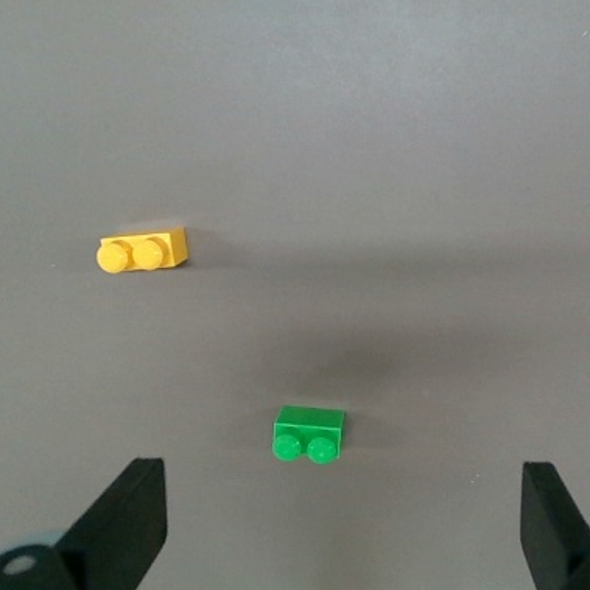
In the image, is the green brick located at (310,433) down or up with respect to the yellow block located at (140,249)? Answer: down
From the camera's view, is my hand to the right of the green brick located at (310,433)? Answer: yes
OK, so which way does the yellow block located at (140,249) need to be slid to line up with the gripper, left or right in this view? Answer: right
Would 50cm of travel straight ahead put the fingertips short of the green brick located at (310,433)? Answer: no
